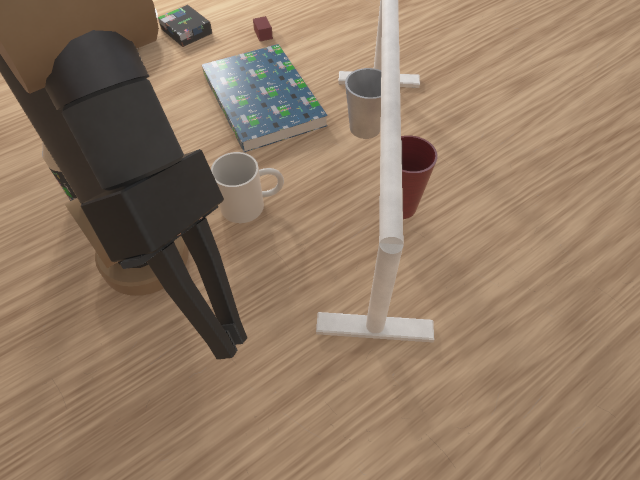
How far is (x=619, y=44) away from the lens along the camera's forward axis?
42.36 inches

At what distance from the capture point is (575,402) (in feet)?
2.095

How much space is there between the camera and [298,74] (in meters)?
0.980

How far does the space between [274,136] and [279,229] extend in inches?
7.78

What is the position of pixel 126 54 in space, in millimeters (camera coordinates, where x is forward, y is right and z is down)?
(377, -145, -139)

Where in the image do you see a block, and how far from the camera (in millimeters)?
(262,28), 1066 millimeters

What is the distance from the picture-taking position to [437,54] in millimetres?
1058

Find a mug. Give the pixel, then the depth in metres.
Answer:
[247, 194], 0.755 metres

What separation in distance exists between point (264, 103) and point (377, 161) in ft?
0.786

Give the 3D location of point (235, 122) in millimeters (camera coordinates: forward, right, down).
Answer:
(902, -152, -211)

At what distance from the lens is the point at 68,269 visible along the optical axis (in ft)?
2.479

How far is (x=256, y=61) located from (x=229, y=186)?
38.9cm

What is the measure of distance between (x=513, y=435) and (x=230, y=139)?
654mm

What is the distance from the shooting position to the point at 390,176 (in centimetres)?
56.6

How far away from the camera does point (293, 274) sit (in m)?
0.749

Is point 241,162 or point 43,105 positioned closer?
point 43,105

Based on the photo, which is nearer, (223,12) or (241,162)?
(241,162)

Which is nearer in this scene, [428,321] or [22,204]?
[428,321]

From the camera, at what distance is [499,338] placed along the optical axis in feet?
2.261
